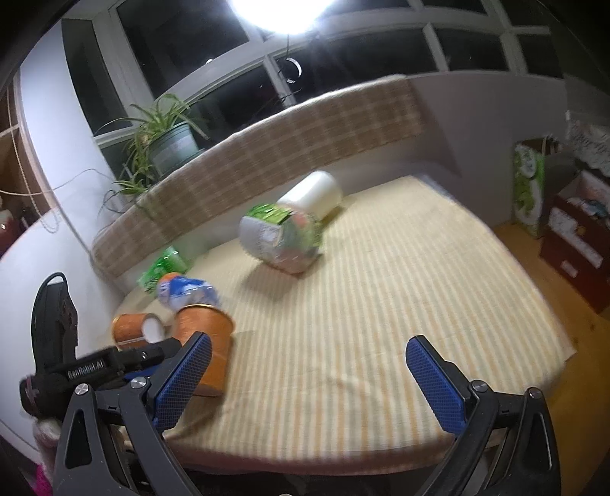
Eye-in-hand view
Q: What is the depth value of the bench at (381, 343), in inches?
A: 7.5 in or so.
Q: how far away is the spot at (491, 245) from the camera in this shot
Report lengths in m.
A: The depth is 0.204 m.
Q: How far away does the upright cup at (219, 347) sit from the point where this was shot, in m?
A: Roughly 0.219 m.
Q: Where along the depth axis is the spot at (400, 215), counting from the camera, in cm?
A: Roughly 32.0 cm from the viewpoint.
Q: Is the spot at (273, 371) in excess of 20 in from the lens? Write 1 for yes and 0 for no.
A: 0
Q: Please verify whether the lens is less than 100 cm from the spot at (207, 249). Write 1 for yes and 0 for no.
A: 1
